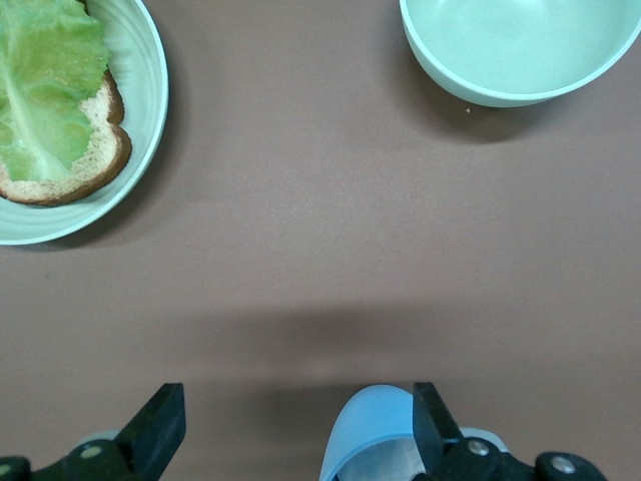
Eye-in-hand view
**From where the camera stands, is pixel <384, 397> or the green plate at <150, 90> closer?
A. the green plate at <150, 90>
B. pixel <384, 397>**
B

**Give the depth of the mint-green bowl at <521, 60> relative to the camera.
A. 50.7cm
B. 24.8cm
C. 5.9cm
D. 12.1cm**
B

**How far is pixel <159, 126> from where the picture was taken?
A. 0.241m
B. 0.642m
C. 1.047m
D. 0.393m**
A

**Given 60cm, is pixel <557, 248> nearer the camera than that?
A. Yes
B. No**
A

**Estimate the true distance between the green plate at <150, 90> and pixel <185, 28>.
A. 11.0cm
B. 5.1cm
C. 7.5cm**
B

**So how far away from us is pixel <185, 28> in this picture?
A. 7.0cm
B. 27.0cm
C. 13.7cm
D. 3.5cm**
B

